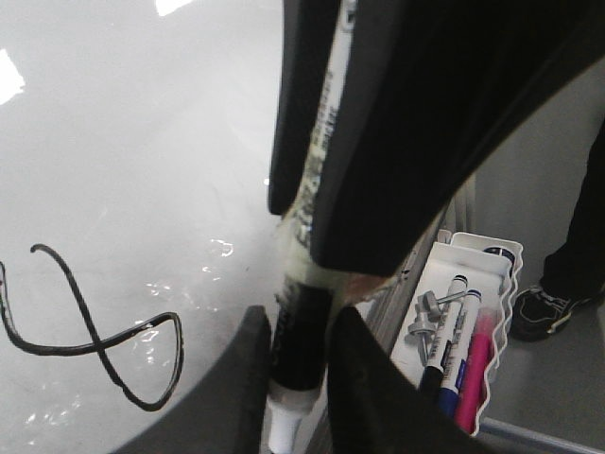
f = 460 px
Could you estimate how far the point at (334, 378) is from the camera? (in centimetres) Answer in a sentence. In this image, the depth of the point at (334, 378) is roughly 9.9 centimetres.
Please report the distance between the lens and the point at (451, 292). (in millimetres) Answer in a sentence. The point at (451, 292) appears at a camera distance of 471 millimetres.
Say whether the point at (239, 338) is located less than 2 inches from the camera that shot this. No
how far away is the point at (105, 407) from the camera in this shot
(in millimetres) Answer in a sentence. From the lens, the point at (105, 407) is about 173 millimetres away.
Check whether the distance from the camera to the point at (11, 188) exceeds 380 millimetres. No
